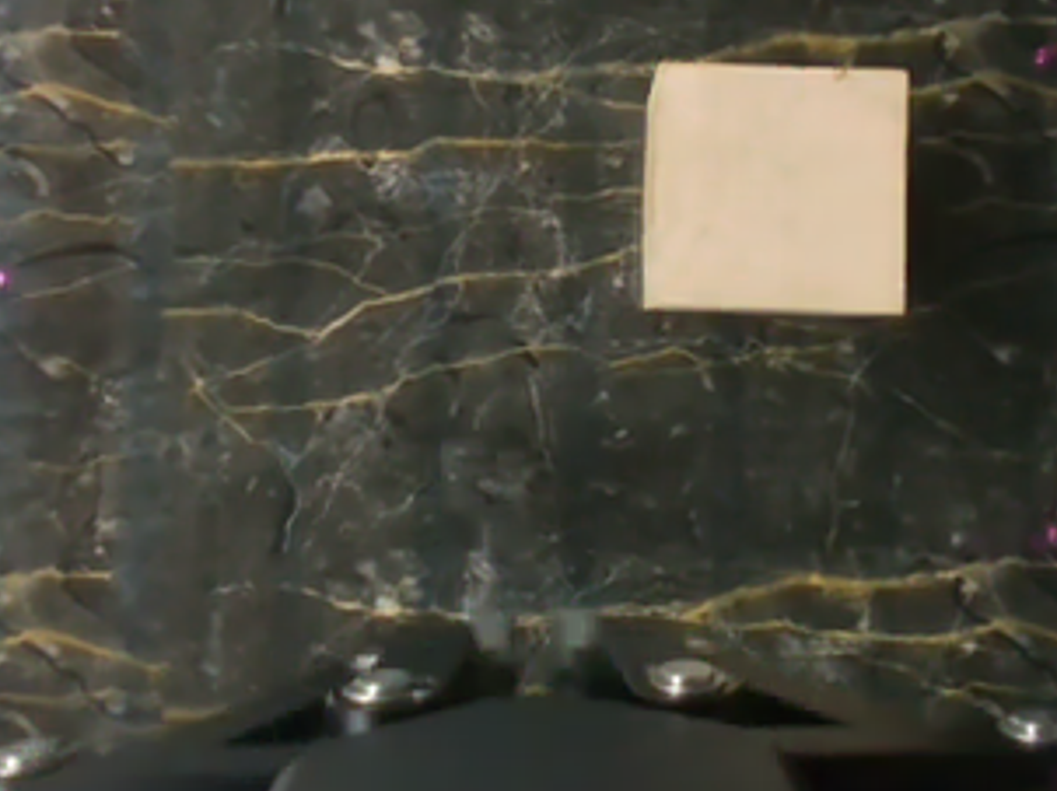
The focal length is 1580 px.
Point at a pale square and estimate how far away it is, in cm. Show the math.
Location: (775, 138)
Opposite edges: (644, 185), (903, 194)
Size in pixels = √((903 − 644)² + (194 − 185)²) = 259 px
True size ≈ 6.1 cm
Distance = focal length × true size ÷ size in pixels = 1580 × 6.1 ÷ 259 = 37.2 cm
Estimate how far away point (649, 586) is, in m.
0.424
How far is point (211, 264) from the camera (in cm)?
43.2
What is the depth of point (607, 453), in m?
0.427
